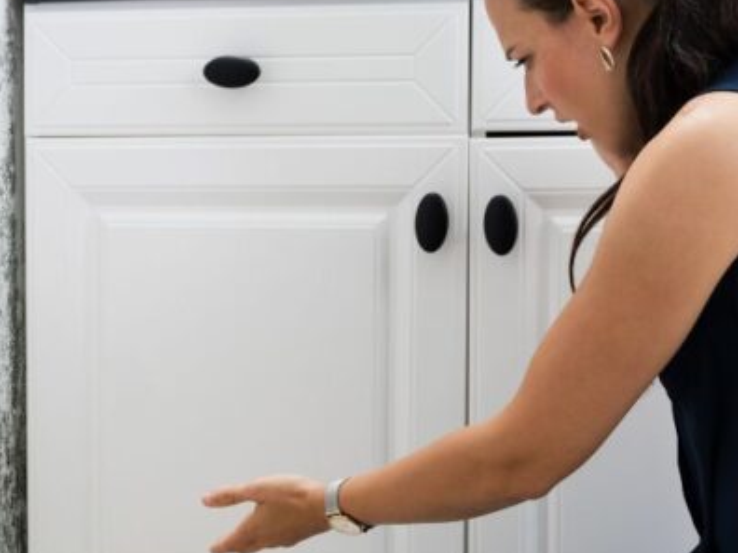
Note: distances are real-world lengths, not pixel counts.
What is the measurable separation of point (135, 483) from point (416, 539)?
340mm

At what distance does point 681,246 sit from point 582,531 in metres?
0.83

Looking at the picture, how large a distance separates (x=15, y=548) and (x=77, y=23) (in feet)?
2.11

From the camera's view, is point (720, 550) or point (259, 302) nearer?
point (720, 550)

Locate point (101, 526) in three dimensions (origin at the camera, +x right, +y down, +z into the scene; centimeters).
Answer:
(-32, 30, 214)

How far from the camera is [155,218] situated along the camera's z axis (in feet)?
6.94

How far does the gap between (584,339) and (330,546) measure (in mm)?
837

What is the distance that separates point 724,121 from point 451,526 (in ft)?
2.92

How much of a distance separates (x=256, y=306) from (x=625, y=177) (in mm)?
829

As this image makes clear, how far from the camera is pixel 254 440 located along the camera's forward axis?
210cm

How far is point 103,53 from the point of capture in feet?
6.95

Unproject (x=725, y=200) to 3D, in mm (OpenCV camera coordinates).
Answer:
(245, -52, 1288)

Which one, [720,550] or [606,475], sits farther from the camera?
[606,475]

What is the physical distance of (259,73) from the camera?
2078 millimetres

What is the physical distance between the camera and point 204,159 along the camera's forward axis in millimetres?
2097

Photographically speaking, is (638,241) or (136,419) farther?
(136,419)

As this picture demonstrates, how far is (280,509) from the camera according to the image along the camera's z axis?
147cm

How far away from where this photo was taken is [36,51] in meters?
2.13

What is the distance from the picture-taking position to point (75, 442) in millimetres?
2142

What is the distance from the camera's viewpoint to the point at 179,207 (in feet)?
6.94

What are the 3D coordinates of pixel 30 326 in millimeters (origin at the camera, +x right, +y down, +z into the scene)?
(-408, 61, 2147)
